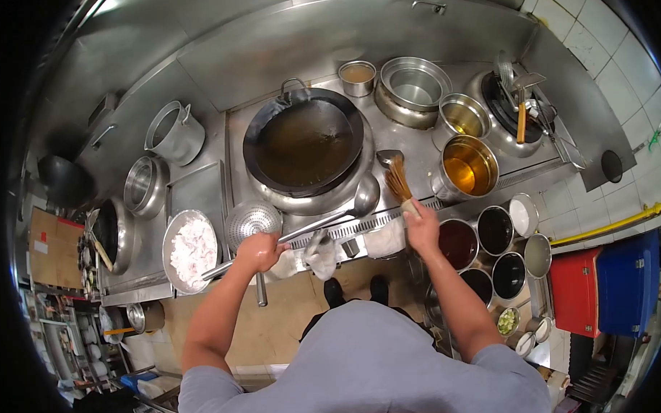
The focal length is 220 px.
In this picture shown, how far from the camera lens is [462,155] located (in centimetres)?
68.3

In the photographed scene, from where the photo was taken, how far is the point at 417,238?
535 mm

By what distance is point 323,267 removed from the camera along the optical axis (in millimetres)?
688

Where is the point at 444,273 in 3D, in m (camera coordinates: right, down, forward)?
(0.272, 0.164, 0.469)

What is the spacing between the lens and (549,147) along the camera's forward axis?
2.798ft

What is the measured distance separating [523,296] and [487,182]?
529mm

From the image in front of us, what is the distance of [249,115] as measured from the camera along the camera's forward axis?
44.29 inches

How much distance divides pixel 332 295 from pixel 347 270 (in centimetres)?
21.6

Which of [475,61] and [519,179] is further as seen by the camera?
[475,61]

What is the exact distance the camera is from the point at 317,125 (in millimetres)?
811

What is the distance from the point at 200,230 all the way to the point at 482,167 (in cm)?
111.8

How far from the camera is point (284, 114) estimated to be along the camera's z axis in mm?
833

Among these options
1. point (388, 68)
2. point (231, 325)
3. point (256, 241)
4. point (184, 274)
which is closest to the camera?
point (231, 325)

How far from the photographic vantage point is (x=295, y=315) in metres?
1.47

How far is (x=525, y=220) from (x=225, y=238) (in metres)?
1.22

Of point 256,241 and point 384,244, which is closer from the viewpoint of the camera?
point 256,241

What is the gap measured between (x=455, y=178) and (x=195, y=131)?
3.917 ft

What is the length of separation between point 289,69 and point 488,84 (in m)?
1.05

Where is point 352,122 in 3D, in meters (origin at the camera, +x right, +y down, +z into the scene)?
(0.077, -0.306, 0.770)

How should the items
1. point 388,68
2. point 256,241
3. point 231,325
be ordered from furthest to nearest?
point 388,68, point 256,241, point 231,325

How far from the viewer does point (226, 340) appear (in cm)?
36.4

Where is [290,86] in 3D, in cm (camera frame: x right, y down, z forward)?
(-17.2, -49.2, 81.4)
